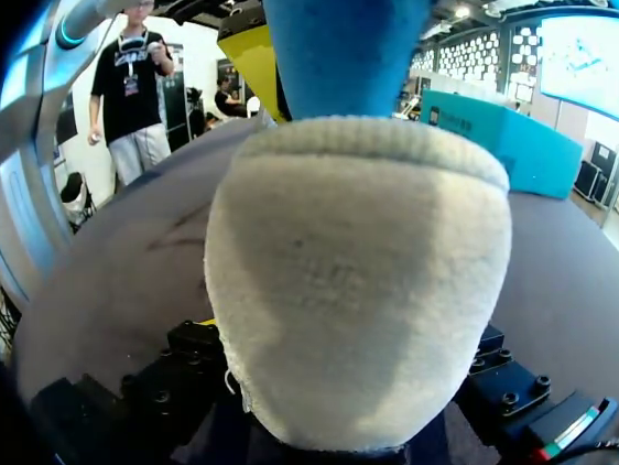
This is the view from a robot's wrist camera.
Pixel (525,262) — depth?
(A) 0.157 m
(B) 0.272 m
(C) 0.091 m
A
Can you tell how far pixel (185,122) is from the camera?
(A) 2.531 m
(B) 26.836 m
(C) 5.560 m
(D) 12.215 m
A
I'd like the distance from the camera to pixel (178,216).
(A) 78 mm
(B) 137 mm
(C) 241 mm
C
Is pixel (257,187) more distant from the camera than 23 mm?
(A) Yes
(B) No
A
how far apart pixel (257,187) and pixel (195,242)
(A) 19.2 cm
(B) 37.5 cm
A
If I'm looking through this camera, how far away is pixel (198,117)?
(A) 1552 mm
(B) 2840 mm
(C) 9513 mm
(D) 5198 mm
B
